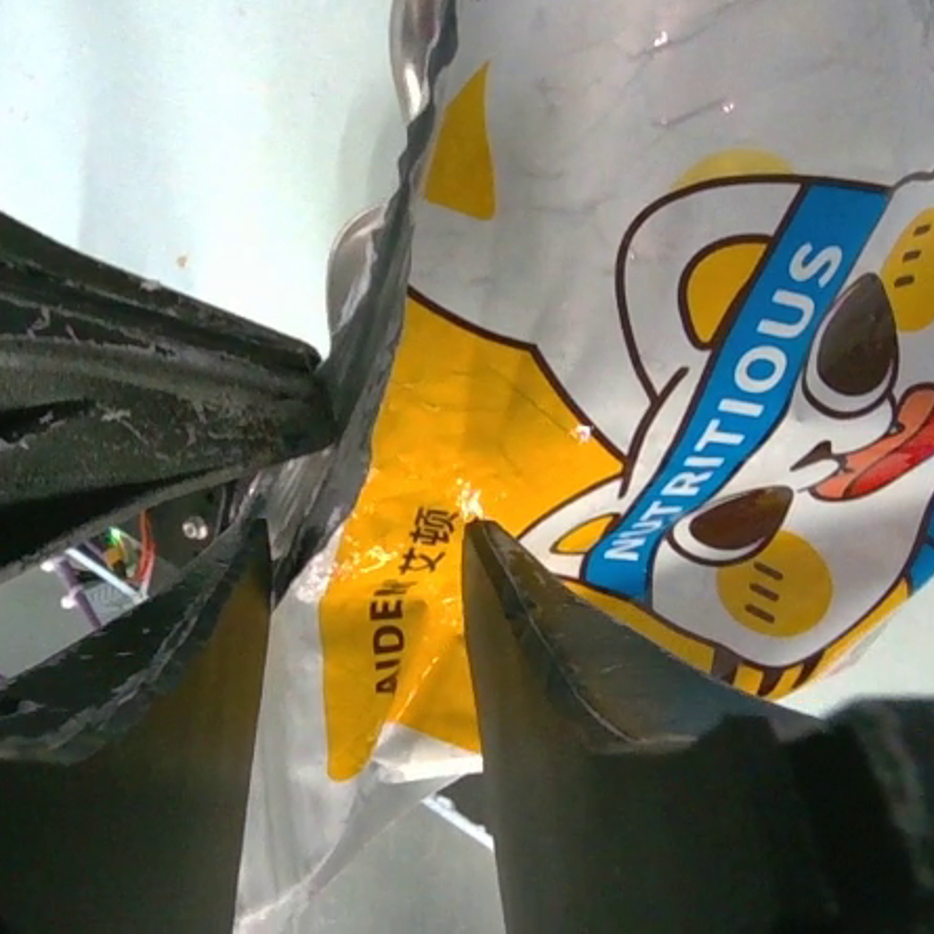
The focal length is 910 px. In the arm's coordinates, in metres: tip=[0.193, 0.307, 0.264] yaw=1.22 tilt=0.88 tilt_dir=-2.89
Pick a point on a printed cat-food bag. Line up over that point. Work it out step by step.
Printed cat-food bag: at (796, 156)
Spot straight below the gripper: (417, 514)
Offset right in the picture ≈ 0.054 m
Offset up in the picture ≈ 0.061 m
Picture right, in the arm's axes = (cos(yaw), sin(yaw)) = (cos(1.22), sin(1.22)) = (0.344, 0.939)
Picture up, in the arm's axes = (-sin(yaw), cos(yaw)) = (-0.939, 0.344)
Move = offset right * picture right + offset up * picture up = 0.054 * (0.344, 0.939) + 0.061 * (-0.939, 0.344) = (-0.039, 0.072) m
Target = tip + move = (0.193, 0.307) + (-0.039, 0.072) = (0.154, 0.379) m
Length of the move = sqrt((-0.039)^2 + 0.072^2) = 0.082 m
Lined up before the move (within 0.02 m)? 0.082 >= 0.02, so no
